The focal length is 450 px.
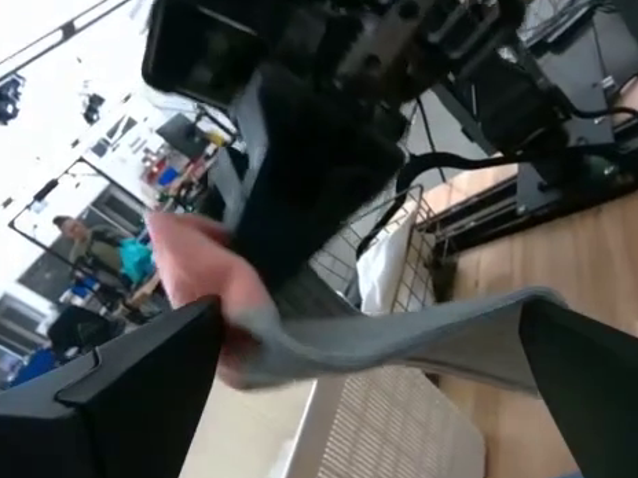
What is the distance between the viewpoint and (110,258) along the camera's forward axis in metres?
3.618

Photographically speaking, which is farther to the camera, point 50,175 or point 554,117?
point 50,175

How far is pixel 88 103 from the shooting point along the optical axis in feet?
13.289

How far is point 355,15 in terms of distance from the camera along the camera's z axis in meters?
0.151

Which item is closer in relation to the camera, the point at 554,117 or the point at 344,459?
the point at 344,459

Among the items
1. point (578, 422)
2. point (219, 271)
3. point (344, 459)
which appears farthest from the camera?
point (344, 459)

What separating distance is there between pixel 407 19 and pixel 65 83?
15.051ft

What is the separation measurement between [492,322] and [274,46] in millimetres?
136

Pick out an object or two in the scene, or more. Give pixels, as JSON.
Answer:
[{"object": "grey band", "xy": [451, 335]}]

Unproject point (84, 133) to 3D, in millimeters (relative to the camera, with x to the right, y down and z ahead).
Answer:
(-2080, -935, 4064)

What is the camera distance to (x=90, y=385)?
0.065 metres

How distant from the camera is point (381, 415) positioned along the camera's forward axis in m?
0.330

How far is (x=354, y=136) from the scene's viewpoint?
155 millimetres

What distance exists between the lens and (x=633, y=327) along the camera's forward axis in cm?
37.6

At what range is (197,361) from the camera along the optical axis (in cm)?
8.3

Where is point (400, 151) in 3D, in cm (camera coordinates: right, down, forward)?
(2.9, -3.1, 15.8)

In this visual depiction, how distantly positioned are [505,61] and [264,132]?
414 mm

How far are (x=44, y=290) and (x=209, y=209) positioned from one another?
450.9 centimetres
